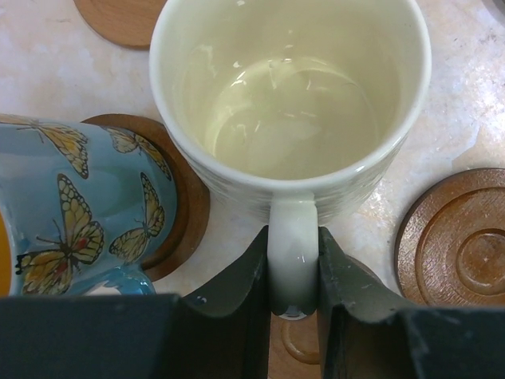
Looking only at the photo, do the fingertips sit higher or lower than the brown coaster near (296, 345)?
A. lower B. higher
B.

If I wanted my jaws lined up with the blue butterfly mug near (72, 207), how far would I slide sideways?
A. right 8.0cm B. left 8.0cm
B.

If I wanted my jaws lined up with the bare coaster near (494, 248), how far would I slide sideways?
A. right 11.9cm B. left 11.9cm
A.

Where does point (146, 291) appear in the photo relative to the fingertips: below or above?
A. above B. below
B.

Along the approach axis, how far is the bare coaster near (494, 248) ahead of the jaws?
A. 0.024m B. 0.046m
A.

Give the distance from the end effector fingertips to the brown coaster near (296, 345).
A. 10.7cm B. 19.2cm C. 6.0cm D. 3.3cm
A.

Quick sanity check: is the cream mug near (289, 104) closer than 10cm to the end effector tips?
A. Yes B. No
A.

